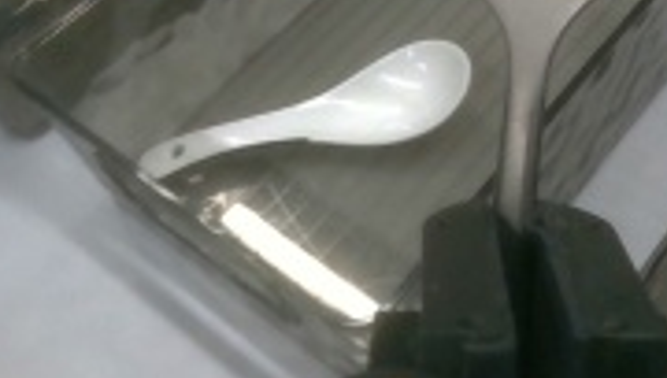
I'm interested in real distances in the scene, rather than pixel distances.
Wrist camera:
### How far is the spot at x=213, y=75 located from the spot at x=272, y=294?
121 millimeters

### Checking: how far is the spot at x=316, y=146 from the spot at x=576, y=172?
104 millimeters

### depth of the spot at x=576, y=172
276 millimeters

